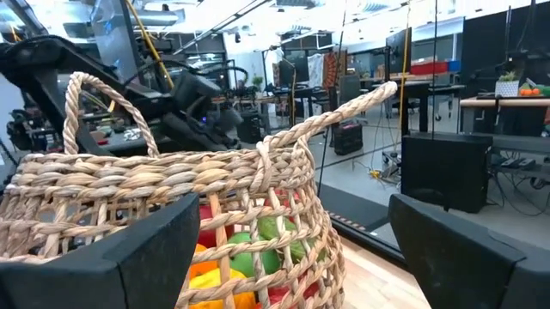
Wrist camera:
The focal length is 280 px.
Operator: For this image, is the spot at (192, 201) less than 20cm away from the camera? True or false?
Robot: true
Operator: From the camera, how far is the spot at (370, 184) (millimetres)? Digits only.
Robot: 2982
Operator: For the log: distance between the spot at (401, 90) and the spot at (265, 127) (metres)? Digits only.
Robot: 2.922
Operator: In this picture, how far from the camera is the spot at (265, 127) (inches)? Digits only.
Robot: 207.0
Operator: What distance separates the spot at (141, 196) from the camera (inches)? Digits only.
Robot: 6.8
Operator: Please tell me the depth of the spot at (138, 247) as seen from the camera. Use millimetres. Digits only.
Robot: 64
